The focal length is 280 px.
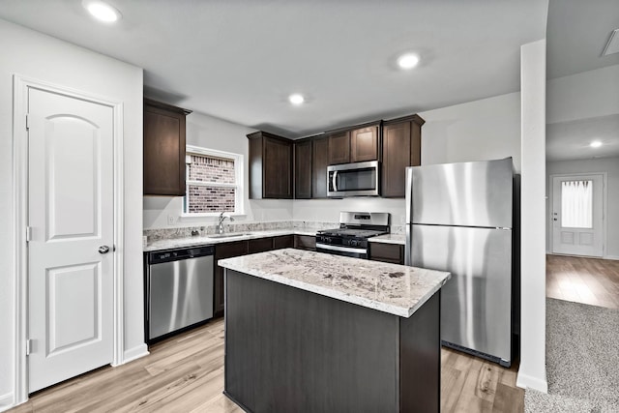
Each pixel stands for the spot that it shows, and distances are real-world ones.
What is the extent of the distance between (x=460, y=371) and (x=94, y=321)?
295 centimetres

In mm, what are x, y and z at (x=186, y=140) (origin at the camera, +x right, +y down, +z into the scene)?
(-1478, -788, 3350)

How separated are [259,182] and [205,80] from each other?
1689mm

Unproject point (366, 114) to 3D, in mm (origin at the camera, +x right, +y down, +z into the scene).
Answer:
(753, -1223, 3719)

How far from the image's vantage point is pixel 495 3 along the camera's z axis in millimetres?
1677

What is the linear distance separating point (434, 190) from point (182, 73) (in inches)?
102

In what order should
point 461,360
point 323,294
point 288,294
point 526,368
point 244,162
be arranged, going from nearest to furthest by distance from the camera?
point 323,294
point 288,294
point 526,368
point 461,360
point 244,162

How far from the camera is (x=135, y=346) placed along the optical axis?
242 cm

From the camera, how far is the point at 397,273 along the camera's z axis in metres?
1.55

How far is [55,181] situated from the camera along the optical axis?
2029 mm

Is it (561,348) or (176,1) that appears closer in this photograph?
(176,1)

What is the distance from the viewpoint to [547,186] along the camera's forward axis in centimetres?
759

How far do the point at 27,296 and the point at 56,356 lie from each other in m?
0.50

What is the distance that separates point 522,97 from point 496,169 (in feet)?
1.87

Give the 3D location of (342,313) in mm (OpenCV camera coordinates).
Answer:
(155, 500, 1302)

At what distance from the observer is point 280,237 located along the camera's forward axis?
156 inches

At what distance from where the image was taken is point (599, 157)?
6617mm

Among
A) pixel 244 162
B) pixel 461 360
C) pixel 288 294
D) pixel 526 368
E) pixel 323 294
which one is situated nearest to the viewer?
pixel 323 294

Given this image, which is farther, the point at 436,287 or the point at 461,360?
the point at 461,360

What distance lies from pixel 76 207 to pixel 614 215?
10.0 m

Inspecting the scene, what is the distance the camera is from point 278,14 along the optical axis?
1.77 m

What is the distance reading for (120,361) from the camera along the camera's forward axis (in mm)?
2314

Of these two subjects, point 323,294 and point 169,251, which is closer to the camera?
point 323,294
